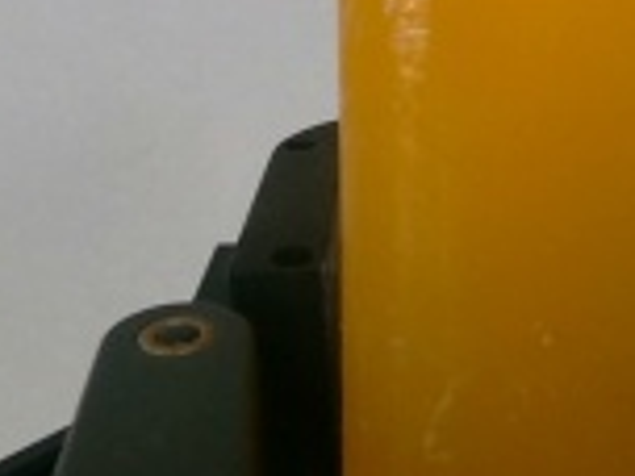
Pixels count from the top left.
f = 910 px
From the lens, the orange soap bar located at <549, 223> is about 7.1 centimetres away.
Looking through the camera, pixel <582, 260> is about 7.0 centimetres away.
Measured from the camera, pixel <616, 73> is 7.0 centimetres away.
